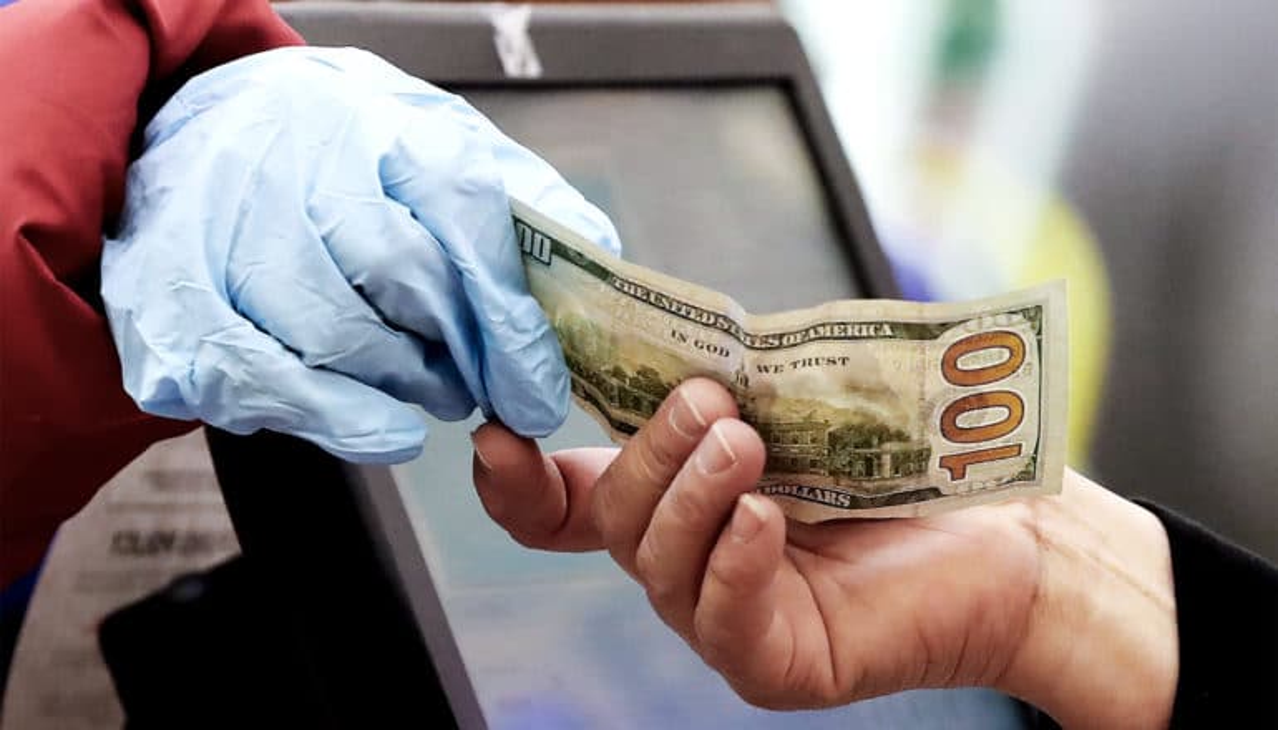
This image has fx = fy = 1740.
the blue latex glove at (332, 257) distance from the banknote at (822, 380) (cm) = 13.1
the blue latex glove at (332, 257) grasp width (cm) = 9.8
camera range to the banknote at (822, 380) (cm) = 45.8
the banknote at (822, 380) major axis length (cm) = 14.5
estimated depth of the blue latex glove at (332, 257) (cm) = 44.4
